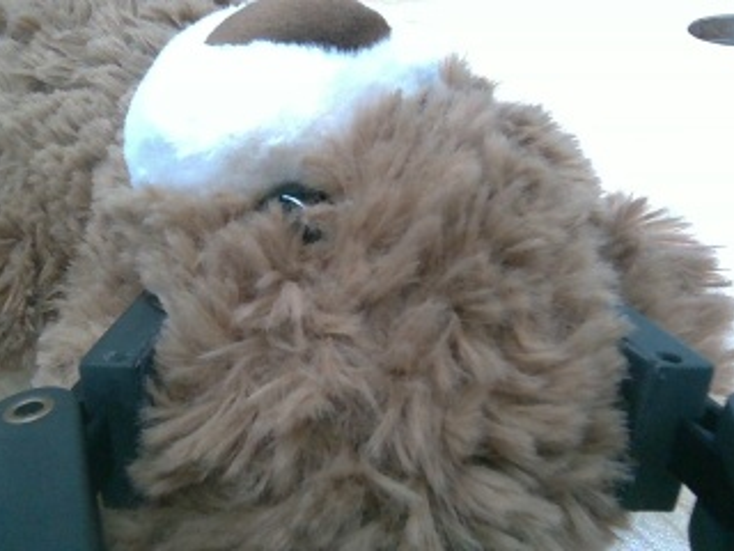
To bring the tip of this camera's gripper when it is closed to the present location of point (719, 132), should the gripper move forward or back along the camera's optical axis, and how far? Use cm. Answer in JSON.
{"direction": "forward", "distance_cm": 13.3}

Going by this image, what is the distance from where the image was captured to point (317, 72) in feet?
0.249

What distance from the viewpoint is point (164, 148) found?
76 mm

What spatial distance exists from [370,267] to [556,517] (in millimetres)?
40

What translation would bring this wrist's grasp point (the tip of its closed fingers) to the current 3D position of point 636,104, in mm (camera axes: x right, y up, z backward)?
(140, 97, -158)

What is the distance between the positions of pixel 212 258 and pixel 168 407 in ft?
0.070

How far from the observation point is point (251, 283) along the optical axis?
6.9 cm

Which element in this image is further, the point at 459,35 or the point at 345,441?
the point at 459,35

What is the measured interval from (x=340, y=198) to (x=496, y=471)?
43 mm

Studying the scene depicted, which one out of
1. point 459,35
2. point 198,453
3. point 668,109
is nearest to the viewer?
point 198,453

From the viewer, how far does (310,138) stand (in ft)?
0.244

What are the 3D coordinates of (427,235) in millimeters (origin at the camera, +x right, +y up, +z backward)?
(8, 6, -71)

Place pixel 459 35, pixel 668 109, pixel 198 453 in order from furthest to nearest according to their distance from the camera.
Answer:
1. pixel 459 35
2. pixel 668 109
3. pixel 198 453

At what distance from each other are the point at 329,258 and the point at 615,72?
0.294m

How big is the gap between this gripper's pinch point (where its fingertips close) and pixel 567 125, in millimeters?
202

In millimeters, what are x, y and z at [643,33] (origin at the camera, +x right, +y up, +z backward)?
(175, 154, -331)

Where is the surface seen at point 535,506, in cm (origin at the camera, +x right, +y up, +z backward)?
(2.1, -3.0, -6.5)

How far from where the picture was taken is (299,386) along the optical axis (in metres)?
0.064

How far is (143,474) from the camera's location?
63 mm

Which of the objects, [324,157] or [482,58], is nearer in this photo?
[324,157]

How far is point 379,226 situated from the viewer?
0.072 meters

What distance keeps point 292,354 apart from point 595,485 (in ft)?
0.148

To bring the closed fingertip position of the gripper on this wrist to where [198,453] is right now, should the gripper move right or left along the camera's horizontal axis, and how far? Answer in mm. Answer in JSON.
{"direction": "left", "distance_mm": 21}

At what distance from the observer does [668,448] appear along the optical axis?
0.074 meters

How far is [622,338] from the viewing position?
7.7 cm
